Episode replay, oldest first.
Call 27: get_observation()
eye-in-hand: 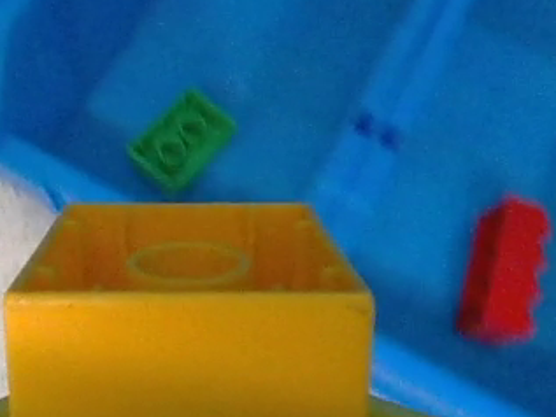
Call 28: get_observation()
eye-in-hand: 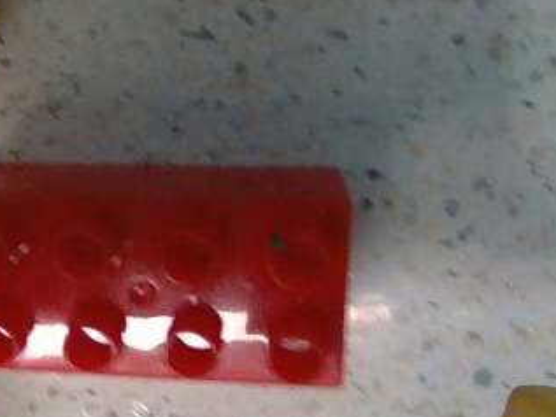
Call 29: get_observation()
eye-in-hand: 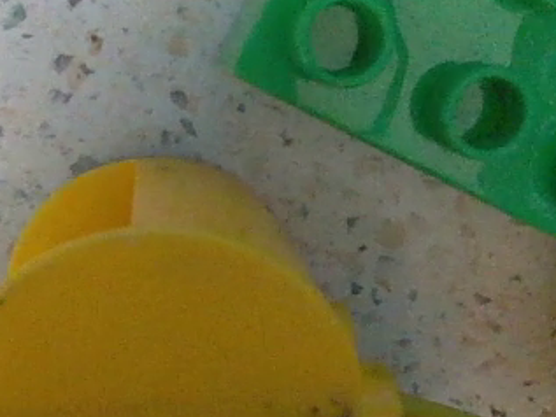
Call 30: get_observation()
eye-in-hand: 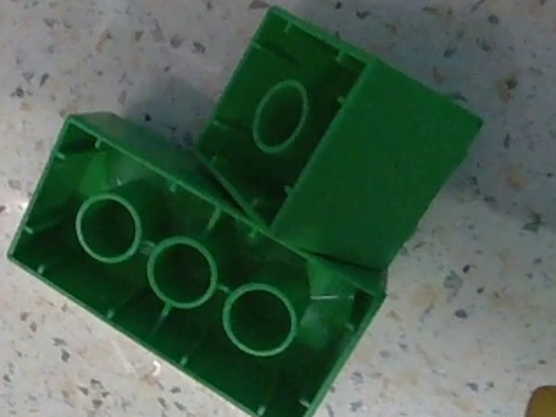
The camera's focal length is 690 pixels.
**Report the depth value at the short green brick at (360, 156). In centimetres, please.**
10.9 centimetres.

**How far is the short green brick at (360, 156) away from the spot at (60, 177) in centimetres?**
5.6 centimetres.

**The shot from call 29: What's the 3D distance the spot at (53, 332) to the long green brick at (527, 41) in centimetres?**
5.4 centimetres.

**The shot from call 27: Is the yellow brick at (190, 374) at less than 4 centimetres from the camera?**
Nope.

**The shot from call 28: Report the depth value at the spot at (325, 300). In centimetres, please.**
10.7 centimetres.

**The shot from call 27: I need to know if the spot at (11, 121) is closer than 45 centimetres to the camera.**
Yep.

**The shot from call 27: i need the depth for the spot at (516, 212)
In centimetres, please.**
34.0 centimetres.

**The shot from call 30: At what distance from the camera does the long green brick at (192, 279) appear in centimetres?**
12.7 centimetres.

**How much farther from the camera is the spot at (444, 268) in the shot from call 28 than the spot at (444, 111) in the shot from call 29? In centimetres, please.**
5.6 centimetres.

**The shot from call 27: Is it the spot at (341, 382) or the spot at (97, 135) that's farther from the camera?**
The spot at (97, 135).

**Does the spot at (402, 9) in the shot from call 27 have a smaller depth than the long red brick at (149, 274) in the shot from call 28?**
Nope.

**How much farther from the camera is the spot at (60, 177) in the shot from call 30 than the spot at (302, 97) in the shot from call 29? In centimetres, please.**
5.6 centimetres.

